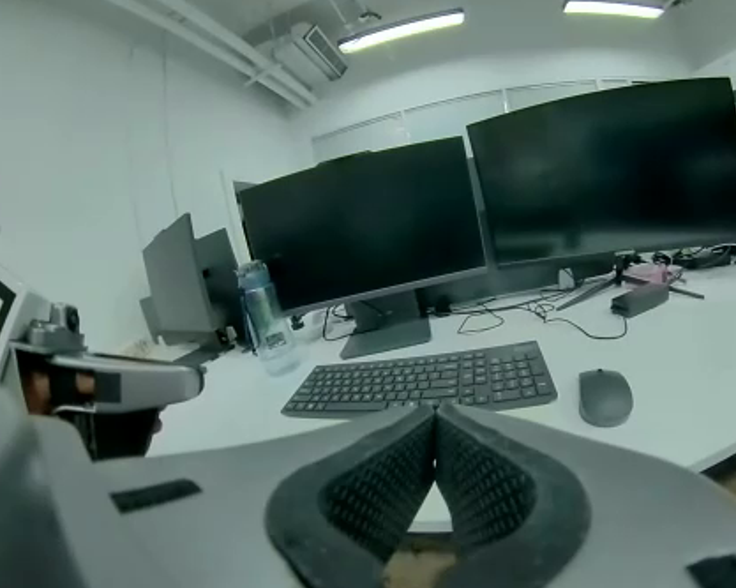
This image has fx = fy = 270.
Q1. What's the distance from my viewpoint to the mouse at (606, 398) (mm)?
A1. Roughly 216 mm

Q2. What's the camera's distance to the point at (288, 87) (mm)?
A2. Roughly 2525 mm

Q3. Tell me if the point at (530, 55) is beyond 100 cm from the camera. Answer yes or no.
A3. Yes

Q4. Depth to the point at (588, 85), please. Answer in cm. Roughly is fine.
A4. Roughly 182 cm

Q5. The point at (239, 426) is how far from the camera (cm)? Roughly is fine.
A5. Roughly 45 cm

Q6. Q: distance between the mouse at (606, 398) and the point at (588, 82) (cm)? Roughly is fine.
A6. Roughly 369 cm

